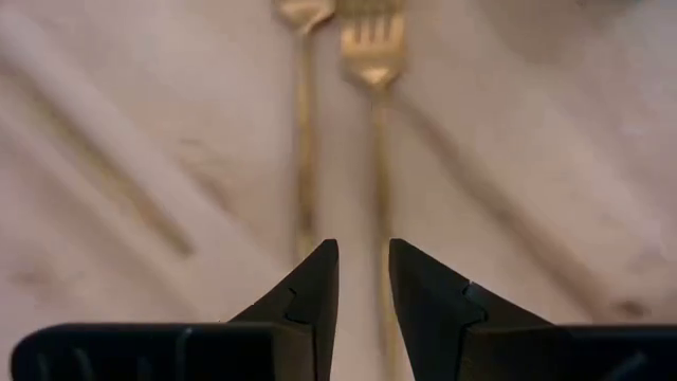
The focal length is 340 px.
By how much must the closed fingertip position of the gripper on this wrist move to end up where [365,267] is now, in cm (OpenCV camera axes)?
(0.3, 1.6, 4.8)

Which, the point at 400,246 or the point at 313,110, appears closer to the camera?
the point at 400,246

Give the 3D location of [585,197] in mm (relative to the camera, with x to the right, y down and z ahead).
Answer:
(113, 2, 154)

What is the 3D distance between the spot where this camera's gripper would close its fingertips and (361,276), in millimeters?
53

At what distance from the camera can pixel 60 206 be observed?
152 millimetres

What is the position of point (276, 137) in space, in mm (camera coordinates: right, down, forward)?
(-26, -24, 150)

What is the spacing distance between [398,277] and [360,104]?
0.266 feet

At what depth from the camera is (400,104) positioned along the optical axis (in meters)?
0.148

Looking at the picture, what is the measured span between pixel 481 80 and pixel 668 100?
0.271ft

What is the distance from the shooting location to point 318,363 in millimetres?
63

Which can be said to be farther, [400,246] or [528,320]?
[400,246]

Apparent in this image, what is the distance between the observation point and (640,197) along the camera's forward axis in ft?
0.506

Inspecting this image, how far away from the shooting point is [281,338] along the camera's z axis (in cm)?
3.5

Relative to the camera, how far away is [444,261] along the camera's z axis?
158 millimetres

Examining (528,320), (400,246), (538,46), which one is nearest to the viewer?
(528,320)

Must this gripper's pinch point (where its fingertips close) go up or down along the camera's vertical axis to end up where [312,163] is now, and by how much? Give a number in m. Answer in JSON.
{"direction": "up", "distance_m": 0.031}

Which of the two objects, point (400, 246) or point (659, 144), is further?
point (659, 144)

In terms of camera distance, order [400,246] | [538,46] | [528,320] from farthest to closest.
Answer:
[538,46], [400,246], [528,320]

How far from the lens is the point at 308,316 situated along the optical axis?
0.198ft

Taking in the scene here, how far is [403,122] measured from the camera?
0.149 metres

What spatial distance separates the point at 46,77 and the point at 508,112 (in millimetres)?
200

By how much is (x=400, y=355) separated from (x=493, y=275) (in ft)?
0.188

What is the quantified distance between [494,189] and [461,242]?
0.091 ft

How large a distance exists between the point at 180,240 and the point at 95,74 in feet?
0.261

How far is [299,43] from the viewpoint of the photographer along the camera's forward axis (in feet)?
0.474

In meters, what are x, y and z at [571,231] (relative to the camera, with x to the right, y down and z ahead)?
(0.108, 0.018, 0.156)

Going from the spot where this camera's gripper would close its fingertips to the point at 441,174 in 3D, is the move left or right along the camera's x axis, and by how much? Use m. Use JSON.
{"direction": "right", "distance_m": 0.037}
